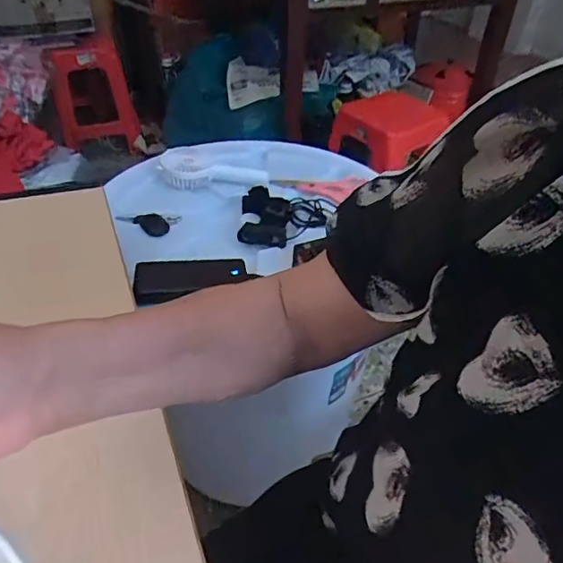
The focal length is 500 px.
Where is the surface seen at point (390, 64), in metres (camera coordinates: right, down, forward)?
(0.520, -1.032, 2.369)

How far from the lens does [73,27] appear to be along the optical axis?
2191 mm

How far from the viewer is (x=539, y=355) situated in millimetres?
230

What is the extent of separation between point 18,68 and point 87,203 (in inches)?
41.50

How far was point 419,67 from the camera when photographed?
230.2cm

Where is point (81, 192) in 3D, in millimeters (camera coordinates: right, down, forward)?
(-288, -128, 717)

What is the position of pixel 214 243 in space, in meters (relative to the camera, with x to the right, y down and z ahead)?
(-0.109, -0.061, 0.807)

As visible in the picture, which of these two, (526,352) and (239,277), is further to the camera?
(239,277)

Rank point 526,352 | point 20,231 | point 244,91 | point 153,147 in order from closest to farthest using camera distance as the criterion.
point 526,352 → point 20,231 → point 244,91 → point 153,147

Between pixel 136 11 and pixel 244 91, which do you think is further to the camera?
pixel 136 11

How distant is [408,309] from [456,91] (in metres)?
2.292

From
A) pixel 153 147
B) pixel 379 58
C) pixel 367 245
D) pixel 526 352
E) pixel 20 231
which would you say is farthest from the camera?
pixel 153 147

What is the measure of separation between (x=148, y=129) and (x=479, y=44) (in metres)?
1.736

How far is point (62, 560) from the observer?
32.0 cm

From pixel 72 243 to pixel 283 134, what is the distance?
1524 millimetres

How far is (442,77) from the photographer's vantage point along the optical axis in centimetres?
229.2

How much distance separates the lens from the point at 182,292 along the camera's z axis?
70.1 cm

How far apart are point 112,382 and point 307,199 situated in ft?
2.246

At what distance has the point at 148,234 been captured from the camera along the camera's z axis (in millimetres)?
829

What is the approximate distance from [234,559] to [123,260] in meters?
0.478

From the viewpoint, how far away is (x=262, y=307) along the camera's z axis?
1.211ft

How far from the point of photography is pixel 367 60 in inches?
95.37
